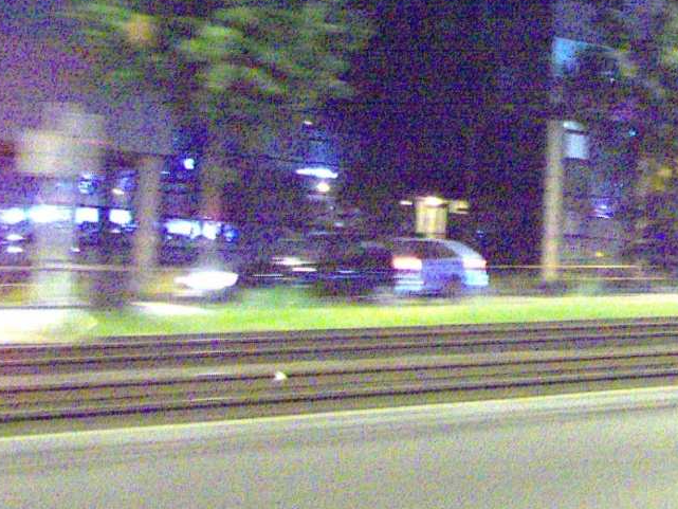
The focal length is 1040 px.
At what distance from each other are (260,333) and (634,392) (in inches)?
247

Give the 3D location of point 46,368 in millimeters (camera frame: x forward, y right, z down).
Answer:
(10352, -2711, 1026)

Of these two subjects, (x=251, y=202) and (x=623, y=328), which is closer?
(x=623, y=328)

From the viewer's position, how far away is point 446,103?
55.0 meters

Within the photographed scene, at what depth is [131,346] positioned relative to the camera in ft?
42.4

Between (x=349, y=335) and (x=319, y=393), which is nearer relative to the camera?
(x=319, y=393)

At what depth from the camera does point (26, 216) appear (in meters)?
44.4

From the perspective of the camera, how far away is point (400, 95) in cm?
6095

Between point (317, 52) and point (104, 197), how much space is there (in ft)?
65.0

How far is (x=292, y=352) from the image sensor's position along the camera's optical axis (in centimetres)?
1190

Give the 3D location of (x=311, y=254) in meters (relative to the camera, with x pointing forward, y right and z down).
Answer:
(18.93, -0.45, -0.01)

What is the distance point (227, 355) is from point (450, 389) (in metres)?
3.91

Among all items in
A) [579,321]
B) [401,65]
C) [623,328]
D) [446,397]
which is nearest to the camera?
[446,397]

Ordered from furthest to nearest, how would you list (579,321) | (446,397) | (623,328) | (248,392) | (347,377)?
(579,321)
(623,328)
(347,377)
(248,392)
(446,397)

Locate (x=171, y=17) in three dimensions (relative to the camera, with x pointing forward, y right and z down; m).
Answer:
(26.51, -4.05, -5.66)

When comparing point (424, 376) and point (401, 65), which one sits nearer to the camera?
point (424, 376)

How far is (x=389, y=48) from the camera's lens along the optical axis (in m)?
63.9

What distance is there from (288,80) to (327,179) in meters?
30.2

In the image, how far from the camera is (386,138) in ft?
195

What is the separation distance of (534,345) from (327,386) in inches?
164

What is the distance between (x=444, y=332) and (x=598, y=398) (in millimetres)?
6446

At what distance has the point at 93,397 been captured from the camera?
9176mm

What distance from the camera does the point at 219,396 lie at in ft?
26.7
